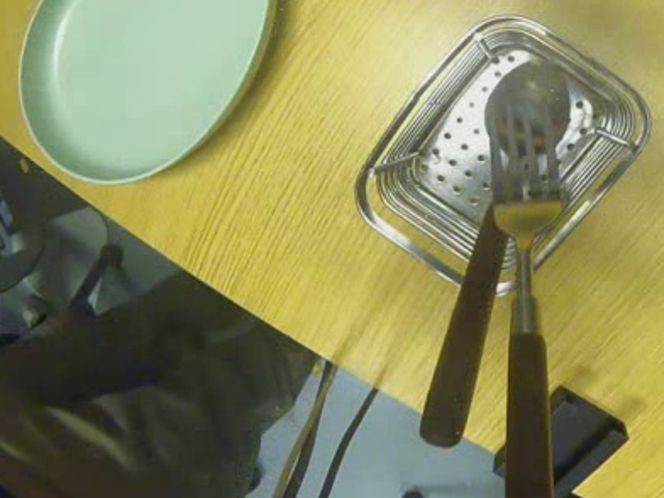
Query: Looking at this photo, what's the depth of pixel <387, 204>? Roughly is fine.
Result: 30 cm
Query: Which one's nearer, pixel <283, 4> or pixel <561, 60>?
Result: Pixel <561, 60>
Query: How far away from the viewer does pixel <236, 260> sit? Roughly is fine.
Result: 36 cm
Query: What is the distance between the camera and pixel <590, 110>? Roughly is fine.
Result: 26 cm
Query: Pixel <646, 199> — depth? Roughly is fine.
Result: 26 cm
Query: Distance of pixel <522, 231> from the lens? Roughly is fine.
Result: 21 cm
